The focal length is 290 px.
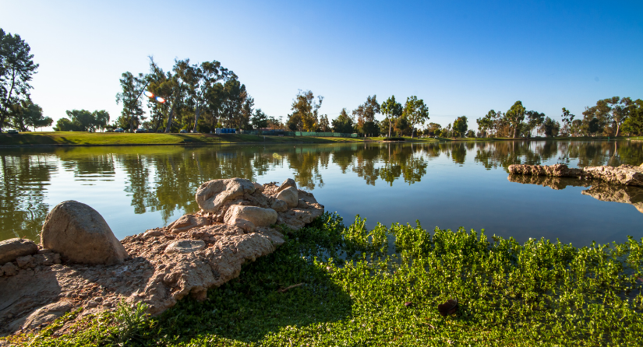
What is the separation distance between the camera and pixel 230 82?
78750 mm

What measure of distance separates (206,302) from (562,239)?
8.83 metres

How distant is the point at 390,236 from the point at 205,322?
5.22 meters

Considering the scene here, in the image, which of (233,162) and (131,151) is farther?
(131,151)

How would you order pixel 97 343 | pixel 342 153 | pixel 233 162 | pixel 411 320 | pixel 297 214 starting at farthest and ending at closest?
pixel 342 153
pixel 233 162
pixel 297 214
pixel 411 320
pixel 97 343

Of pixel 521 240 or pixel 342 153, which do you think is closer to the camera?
pixel 521 240

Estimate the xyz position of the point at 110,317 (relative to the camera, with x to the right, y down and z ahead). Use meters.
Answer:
(-2.75, 1.88, 3.78)

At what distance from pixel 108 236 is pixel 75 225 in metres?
0.55

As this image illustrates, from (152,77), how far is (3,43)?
83.9 feet

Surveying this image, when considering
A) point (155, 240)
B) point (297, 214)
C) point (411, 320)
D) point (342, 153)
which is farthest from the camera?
point (342, 153)

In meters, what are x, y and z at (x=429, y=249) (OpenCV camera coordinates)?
(2.60, 1.82, 6.96)

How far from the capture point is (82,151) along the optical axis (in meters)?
39.7

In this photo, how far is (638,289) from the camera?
5.07m

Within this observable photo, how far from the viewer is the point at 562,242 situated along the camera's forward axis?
7.56 m

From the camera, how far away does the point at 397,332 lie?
395 centimetres

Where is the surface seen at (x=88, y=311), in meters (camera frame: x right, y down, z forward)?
(-3.11, 1.85, 3.87)

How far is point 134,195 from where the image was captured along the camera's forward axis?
1273 cm

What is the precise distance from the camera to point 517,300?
191 inches

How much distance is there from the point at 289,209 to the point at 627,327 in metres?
7.71

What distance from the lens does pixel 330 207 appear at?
1129 centimetres

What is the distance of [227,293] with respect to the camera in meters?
4.83

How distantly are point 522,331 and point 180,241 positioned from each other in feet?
19.8

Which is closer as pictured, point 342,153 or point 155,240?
point 155,240
